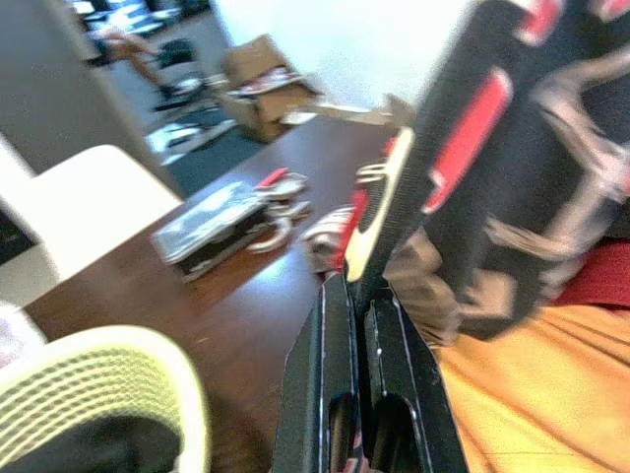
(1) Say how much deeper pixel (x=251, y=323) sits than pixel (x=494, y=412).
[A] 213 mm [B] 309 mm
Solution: [A]
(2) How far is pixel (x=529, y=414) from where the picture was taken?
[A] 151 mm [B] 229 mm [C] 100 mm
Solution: [B]
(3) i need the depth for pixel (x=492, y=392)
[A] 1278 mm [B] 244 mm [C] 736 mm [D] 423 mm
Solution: [B]
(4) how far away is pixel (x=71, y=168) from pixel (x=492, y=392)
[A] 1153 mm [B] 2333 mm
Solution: [A]
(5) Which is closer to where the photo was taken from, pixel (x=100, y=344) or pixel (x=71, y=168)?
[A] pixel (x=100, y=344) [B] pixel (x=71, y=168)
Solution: [A]
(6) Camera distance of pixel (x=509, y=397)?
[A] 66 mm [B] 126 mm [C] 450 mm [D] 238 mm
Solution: [D]
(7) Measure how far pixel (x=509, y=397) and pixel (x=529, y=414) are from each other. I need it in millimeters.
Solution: 13 mm
